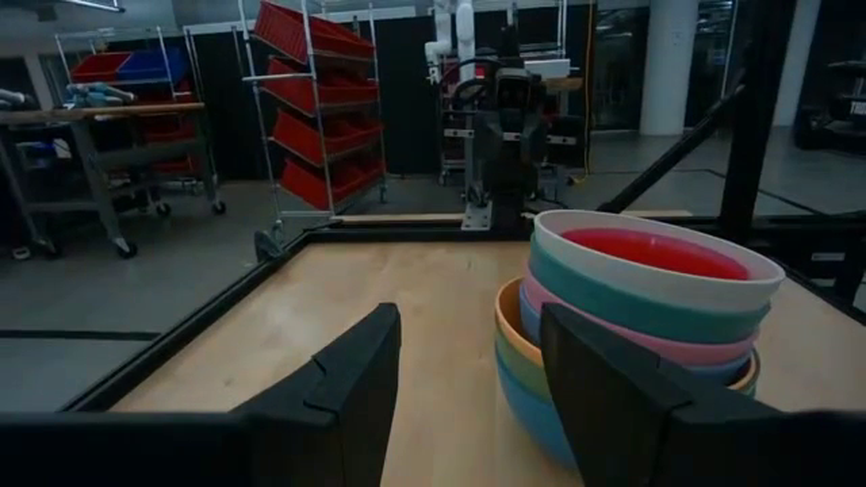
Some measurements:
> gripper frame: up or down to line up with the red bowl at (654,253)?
down
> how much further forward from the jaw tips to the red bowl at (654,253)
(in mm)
approx. 220 mm
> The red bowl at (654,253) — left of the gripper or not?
no
